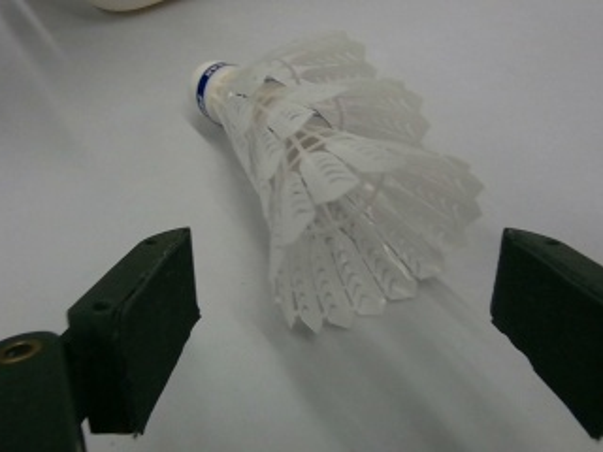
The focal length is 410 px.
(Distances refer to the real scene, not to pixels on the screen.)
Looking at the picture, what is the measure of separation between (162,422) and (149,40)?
0.20 m

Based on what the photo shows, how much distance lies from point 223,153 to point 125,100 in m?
0.07

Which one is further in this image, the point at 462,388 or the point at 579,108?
the point at 579,108

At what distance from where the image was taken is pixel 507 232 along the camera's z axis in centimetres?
9.0

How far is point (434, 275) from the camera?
0.14 meters

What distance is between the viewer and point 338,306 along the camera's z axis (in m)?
0.14

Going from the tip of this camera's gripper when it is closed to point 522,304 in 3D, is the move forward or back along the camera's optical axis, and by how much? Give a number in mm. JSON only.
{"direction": "back", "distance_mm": 27}

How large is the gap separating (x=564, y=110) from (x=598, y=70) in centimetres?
4.0

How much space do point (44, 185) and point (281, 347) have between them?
0.12 m

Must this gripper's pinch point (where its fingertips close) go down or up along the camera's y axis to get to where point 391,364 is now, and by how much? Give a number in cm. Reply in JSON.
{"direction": "down", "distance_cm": 3.6}

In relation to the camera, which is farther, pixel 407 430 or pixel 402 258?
pixel 402 258

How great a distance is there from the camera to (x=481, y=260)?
14.4 cm

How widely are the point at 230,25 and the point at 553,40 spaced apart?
18.1cm

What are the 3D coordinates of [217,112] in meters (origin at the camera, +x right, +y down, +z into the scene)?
(-0.034, -0.046, 0.167)

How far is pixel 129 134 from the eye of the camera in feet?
0.62

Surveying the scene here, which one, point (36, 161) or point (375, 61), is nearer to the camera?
point (36, 161)

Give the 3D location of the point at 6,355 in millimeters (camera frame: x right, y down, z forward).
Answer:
(-45, 20, 63)

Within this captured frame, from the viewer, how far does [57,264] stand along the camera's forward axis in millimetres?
150

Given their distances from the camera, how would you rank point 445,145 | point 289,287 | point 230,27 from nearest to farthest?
point 289,287 → point 445,145 → point 230,27

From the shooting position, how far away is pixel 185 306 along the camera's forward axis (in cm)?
9.2

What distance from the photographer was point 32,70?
0.22 meters

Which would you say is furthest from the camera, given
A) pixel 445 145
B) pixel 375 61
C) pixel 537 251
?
pixel 375 61

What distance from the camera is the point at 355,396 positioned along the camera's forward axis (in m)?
0.12

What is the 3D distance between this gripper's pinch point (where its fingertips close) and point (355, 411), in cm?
4.8

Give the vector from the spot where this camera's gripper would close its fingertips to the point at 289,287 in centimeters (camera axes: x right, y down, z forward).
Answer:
(-1.5, 1.4, 2.7)

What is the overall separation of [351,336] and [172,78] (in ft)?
0.53

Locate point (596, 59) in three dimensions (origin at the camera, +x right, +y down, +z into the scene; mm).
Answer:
(153, -87, 208)
